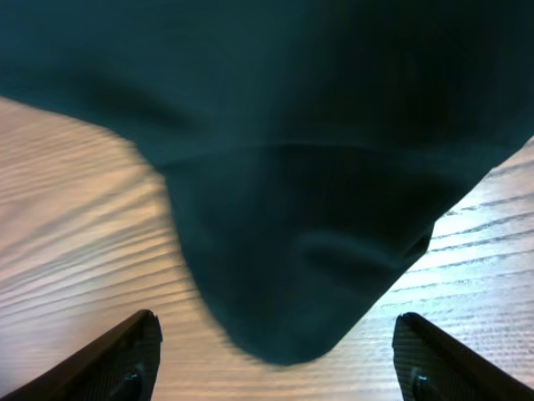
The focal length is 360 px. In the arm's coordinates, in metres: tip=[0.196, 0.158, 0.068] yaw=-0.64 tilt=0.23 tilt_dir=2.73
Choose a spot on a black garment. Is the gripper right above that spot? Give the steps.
Black garment: at (322, 116)
Going straight down, the gripper lands at: (315, 199)
Gap right in the picture ≈ 0.000 m
Gap up in the picture ≈ 0.036 m
Picture right, in the arm's axes = (cos(yaw), sin(yaw)) = (cos(-0.64), sin(-0.64)) = (0.802, -0.597)
Picture up, in the arm's axes = (-sin(yaw), cos(yaw)) = (0.597, 0.802)
Move = gap right * picture right + gap up * picture up = 0.000 * (0.802, -0.597) + 0.036 * (0.597, 0.802) = (0.021, 0.029) m
Goal = tip + move = (0.196, 0.158) + (0.021, 0.029) = (0.217, 0.187) m
Length of the move = sqrt(0.021^2 + 0.029^2) = 0.036 m
Lined up (within 0.02 m)? 0.036 >= 0.02, so no
